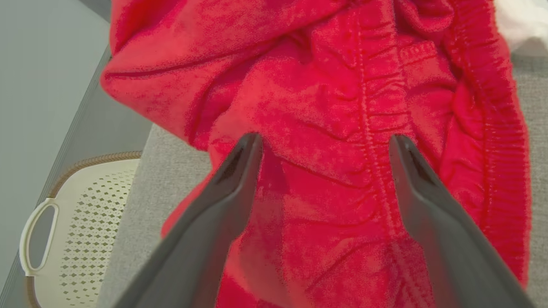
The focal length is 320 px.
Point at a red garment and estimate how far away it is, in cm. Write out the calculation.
Location: (303, 34)
Edge pixels: (181, 138), (510, 68)
Size in pixels = sqrt((510 - 181)^2 + (138 - 68)^2) = 336 px
True size: about 13.5 cm
Distance = focal length * true size / size in pixels = 320 * 13.5 / 336 = 12.9 cm
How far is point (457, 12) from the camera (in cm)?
12.3
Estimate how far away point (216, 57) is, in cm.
11.9
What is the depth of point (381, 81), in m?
0.11
